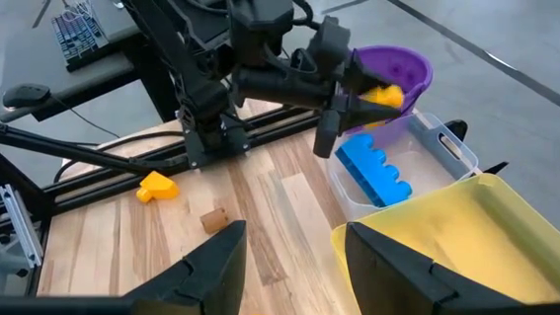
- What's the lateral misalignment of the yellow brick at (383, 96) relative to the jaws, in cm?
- From here, 13.9 centimeters to the right.
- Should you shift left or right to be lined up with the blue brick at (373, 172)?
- Right, judging by the image.
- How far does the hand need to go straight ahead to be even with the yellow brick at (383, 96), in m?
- Close to 0.327 meters.
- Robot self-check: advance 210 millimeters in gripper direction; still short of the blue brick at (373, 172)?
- yes
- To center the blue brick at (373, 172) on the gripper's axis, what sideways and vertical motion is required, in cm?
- It's 15.8 centimeters to the right and 11.3 centimeters down.
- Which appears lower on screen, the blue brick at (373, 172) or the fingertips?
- The fingertips are lower in the picture.
